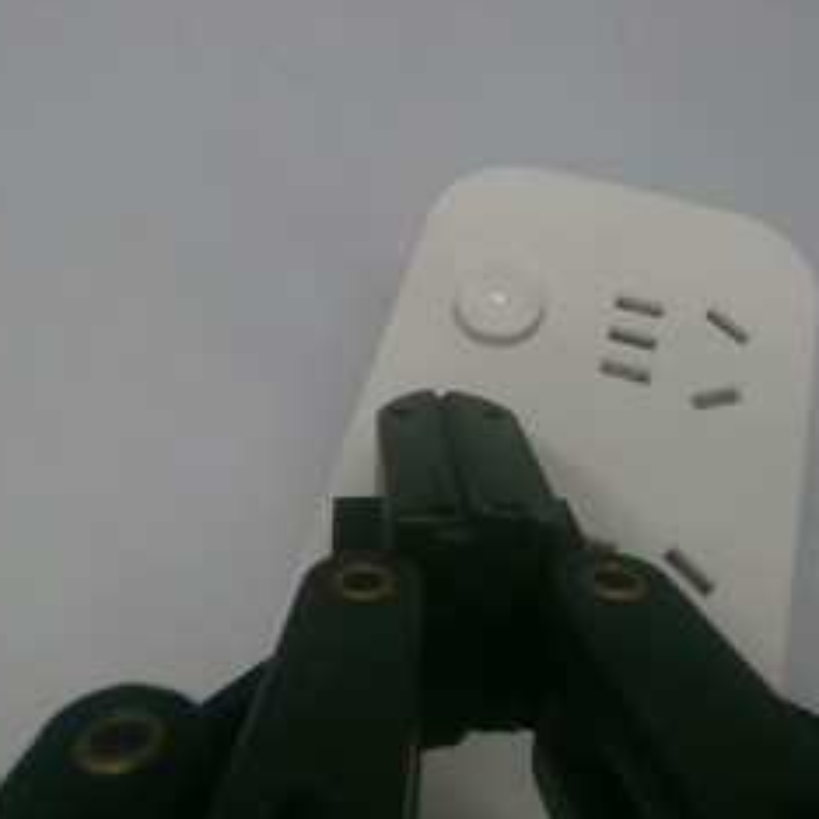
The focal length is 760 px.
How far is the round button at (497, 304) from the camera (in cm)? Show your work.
Real size ≈ 1.4 cm
Edges: (456, 304), (540, 304)
Apparent size = 540 - 456 = 84 px
Distance from the camera = focal length × real size / apparent size = 760 × 1.4 / 84 = 12.7 cm
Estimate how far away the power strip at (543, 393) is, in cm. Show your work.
Real size ≈ 6.5 cm
Edges: (380, 350), (800, 461)
Apparent size = √((800 - 380)² + (461 - 350)²) = 434 px
Distance from the camera = focal length × real size / apparent size = 760 × 6.5 / 434 = 11.4 cm
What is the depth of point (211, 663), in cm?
13.3
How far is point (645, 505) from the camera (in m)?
0.11
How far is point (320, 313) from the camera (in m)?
0.16
